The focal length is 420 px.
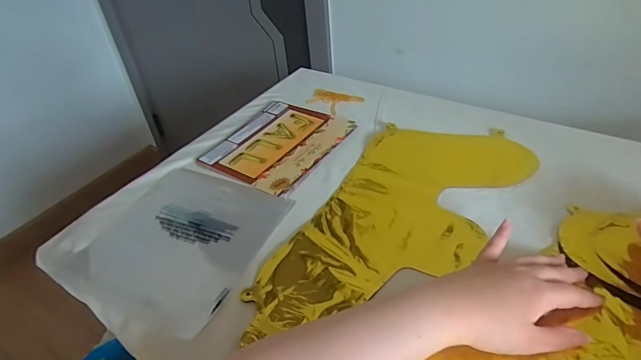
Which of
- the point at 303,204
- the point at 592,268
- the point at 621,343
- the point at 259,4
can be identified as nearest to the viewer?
the point at 621,343

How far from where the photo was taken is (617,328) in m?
0.37

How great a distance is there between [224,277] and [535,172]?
40.9 centimetres

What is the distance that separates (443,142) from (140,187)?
0.44m

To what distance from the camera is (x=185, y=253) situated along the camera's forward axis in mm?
480

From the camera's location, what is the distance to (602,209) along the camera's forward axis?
47.7 cm

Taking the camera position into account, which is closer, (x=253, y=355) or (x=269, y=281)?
(x=253, y=355)

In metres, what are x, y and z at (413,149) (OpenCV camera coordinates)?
(0.133, -0.044, 0.598)

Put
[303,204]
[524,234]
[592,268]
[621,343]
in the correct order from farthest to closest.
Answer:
[303,204] → [524,234] → [592,268] → [621,343]

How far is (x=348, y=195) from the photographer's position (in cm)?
54.7

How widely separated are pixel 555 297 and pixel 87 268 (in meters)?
0.48

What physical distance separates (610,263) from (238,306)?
37.6cm

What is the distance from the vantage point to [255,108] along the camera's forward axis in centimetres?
73.5

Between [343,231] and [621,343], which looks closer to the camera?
[621,343]

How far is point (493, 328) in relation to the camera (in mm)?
345

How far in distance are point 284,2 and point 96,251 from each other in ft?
2.71

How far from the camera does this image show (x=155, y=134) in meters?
2.06

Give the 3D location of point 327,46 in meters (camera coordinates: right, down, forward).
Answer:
(0.018, -0.332, 1.036)

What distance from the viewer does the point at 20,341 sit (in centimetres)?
124.6

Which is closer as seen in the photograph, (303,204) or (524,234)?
(524,234)

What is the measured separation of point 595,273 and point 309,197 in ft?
1.05

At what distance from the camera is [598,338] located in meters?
0.37

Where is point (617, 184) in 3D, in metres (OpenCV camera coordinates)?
(0.351, 0.005, 0.499)
